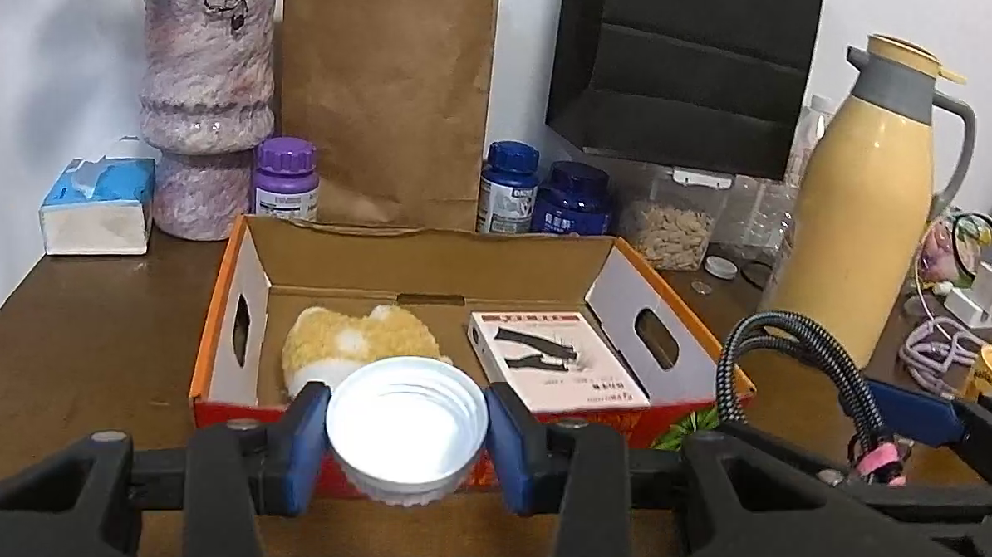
Suppose the black bag at x=689, y=24 gets bumped rightward in the photo. Does that move it toward the centre?

no

Suppose someone pokes the yellow thermos so it slides right in the picture; does it go away from the centre or toward the centre of the frame?

away from the centre

Because of the orange box at x=338, y=256, which side of the frame is the safe lane, right or left?

right

Which image direction, left or right, takes a centred tool away from the orange box at x=338, y=256?

right

